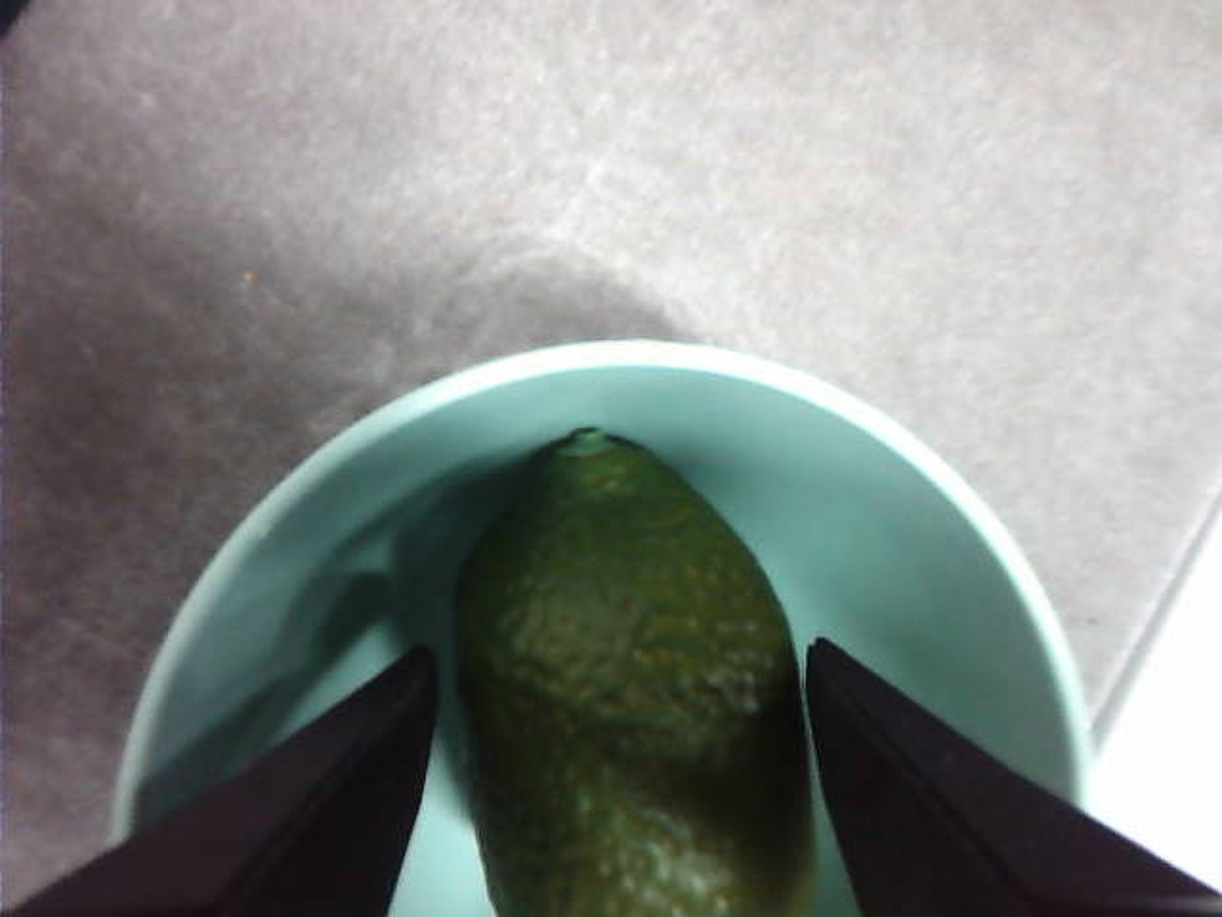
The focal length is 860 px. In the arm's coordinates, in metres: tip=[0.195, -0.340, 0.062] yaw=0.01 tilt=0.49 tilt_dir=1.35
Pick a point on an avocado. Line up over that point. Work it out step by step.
Avocado: at (631, 690)
Where the gripper would land: (632, 668)
Offset right in the picture ~ -0.003 m
Offset up in the picture ~ 0.001 m
Picture right, in the arm's axes = (cos(yaw), sin(yaw)) = (cos(0.01), sin(0.01)) = (1.000, 0.010)
Picture up, in the arm's axes = (-sin(yaw), cos(yaw)) = (-0.010, 1.000)
Move = offset right * picture right + offset up * picture up = -0.003 * (1.000, 0.010) + 0.001 * (-0.010, 1.000) = (-0.003, 0.001) m
Goal = tip + move = (0.195, -0.340) + (-0.003, 0.001) = (0.192, -0.339) m
Length of the move = sqrt((-0.003)**2 + 0.001**2) = 0.003 m
Lined up before moving (within 0.02 m)? 0.003 < 0.02, so yes
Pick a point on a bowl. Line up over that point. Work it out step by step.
Bowl: at (289, 575)
Where the gripper would land: (632, 668)
Offset right in the picture ~ -0.045 m
Offset up in the picture ~ 0.014 m
Picture right, in the arm's axes = (cos(yaw), sin(yaw)) = (cos(0.01), sin(0.01)) = (1.000, 0.010)
Picture up, in the arm's axes = (-sin(yaw), cos(yaw)) = (-0.010, 1.000)
Move = offset right * picture right + offset up * picture up = -0.045 * (1.000, 0.010) + 0.014 * (-0.010, 1.000) = (-0.045, 0.014) m
Goal = tip + move = (0.195, -0.340) + (-0.045, 0.014) = (0.150, -0.326) m
Length of the move = sqrt((-0.045)**2 + 0.014**2) = 0.047 m
Lined up before moving (within 0.02 m)? 0.047 >= 0.02, so no
